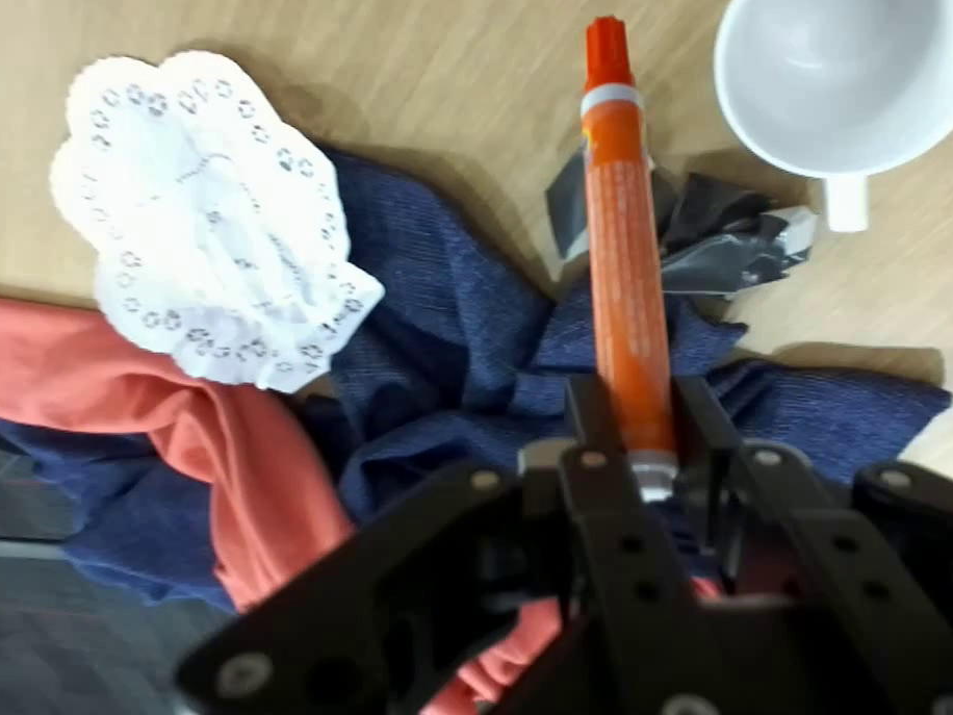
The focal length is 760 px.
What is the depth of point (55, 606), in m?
2.46
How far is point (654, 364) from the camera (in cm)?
15.7
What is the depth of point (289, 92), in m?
0.43
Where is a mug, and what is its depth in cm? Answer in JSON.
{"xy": [858, 65], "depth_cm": 32.5}
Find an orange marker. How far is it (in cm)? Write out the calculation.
Position in the image: (624, 247)
Endpoints: (590, 262), (660, 257)
Size in pixels = sqrt((660 - 590)^2 + (262 - 257)^2) = 70 px
Physical size: about 1.5 cm
Distance = focal length * physical size / size in pixels = 760 * 1.5 / 70 = 16.3 cm
